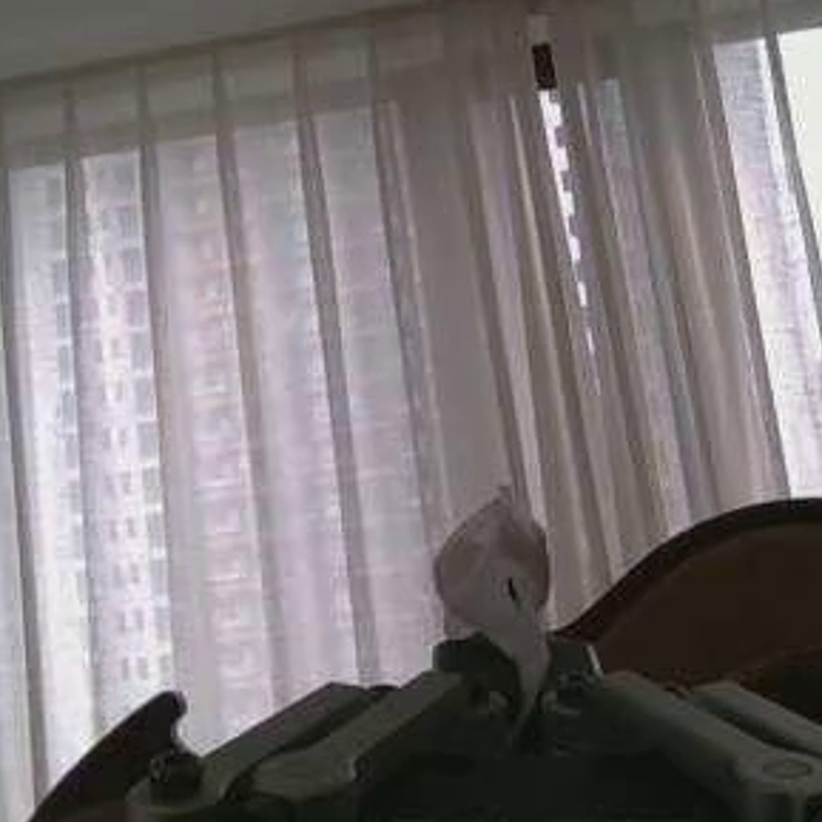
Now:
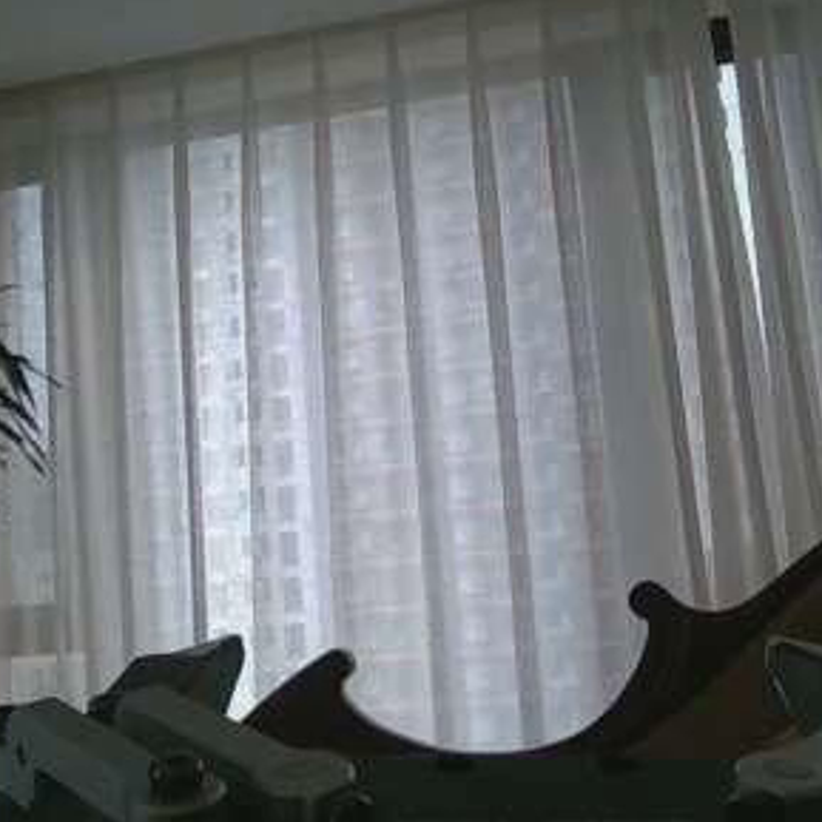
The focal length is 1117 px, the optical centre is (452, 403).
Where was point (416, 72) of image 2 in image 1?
[243, 99]
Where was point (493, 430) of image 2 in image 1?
[330, 458]
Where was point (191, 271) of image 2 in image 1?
[16, 305]
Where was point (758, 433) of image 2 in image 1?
[590, 452]
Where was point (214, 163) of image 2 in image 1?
[38, 193]
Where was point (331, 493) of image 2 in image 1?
[168, 527]
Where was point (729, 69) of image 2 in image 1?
[552, 95]
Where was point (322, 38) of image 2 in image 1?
[146, 64]
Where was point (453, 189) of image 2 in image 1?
[284, 215]
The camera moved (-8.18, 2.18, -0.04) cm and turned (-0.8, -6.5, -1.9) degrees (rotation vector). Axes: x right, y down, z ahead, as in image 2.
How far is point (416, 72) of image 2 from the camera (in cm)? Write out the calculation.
Same point in image 1: (243, 99)
Lens distortion: small
Without the rotation = (243, 99) rotated by (0.8, 6.5, 1.9) degrees = (382, 82)
Shift in x = 382 - 416 = -34 px
Pixels from centre = 382 - 452 = -70 px
Depth = (focal length * move right - pixels from centre * move ahead) / shift = (1117 * (-8.18) - (-70) * (-0.04)) / (-34) = (-9137.06 - 2.8) / (-34) = -9139.86 / (-34) = 268.8 cm
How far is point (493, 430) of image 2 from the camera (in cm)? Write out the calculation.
Same point in image 1: (330, 458)
Lens distortion: small
Without the rotation = (330, 458) rotated by (0.8, 6.5, 1.9) degrees = (456, 440)
Shift in x = 456 - 493 = -37 px
Pixels from centre = 456 - 452 = 4 px
Depth = (focal length * move right - pixels from centre * move ahead) / shift = (1117 * (-8.18) - 4 * (-0.04)) / (-37) = (-9137.06 - (-0.16)) / (-37) = -9136.9 / (-37) = 246.9 cm
